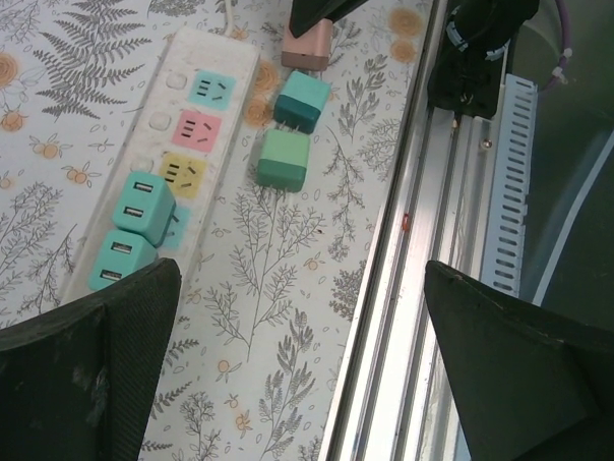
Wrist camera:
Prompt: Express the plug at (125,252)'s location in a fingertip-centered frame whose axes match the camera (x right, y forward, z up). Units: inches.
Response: (-4.3, 3.9, -0.1)

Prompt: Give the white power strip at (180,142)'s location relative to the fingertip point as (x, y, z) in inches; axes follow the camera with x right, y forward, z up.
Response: (-3.8, 6.9, 3.1)

